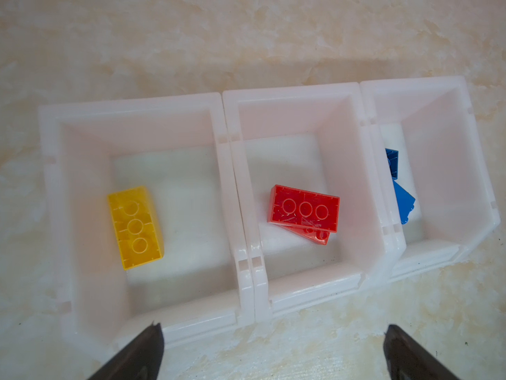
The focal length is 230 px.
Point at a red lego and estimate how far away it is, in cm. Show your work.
Position in the image: (299, 208)
Endpoints: (270, 203), (338, 213)
Size in the image = √((338 − 270)² + (213 − 203)²) = 69 px
True size ≈ 6.5 cm
Distance = focal length × true size ÷ size in the image = 230 × 6.5 ÷ 69 = 21.7 cm
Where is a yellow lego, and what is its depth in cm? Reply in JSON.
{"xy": [131, 206], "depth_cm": 20.7}
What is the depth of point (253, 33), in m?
0.277
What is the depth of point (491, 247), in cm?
31.5
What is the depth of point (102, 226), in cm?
18.6
